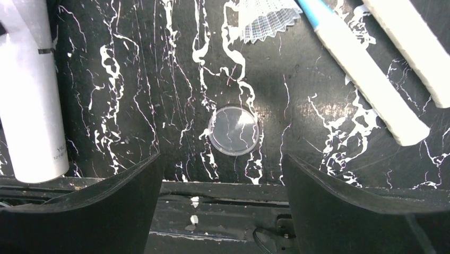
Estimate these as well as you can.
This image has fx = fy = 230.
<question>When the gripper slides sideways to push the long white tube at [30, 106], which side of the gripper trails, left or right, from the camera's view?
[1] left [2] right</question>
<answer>2</answer>
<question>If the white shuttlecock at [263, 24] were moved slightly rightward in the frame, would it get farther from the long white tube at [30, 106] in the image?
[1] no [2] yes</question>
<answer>2</answer>
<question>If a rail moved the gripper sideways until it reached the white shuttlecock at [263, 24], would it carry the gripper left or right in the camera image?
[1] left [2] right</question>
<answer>2</answer>
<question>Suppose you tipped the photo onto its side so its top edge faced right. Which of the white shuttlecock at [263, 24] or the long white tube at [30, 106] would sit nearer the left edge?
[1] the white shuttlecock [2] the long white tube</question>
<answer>2</answer>
